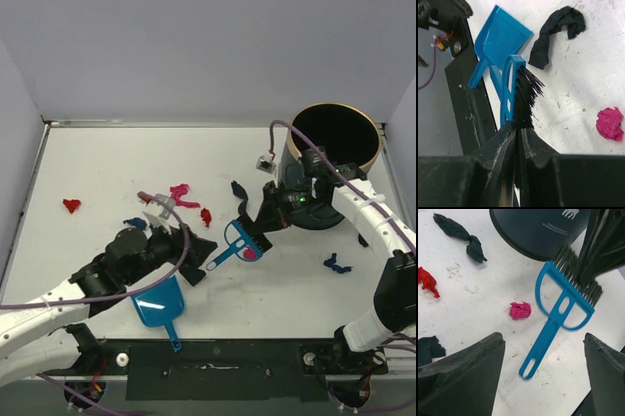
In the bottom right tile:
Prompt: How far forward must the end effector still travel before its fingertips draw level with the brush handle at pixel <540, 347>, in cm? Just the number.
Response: 2.6

